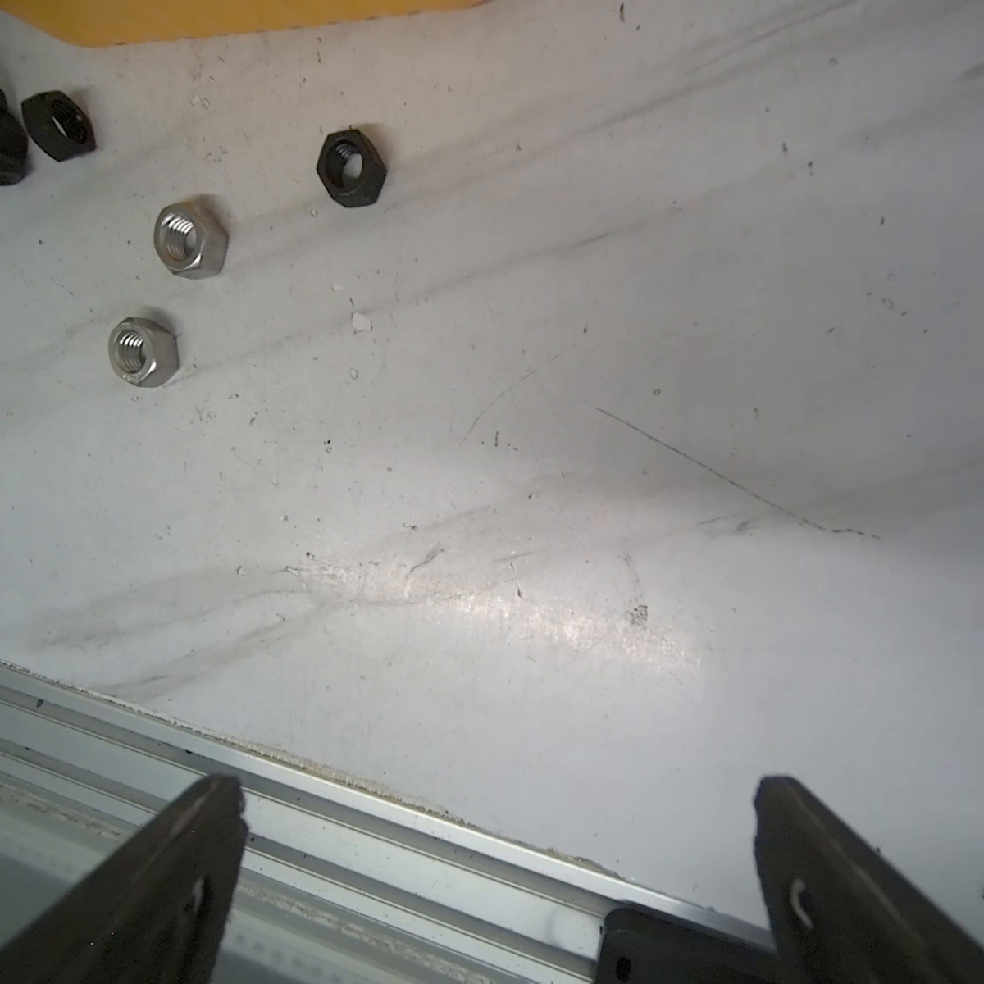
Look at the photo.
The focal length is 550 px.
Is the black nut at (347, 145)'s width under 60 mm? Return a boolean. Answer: true
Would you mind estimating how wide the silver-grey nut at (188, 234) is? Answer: The real-world width of the silver-grey nut at (188, 234) is close to 28 mm.
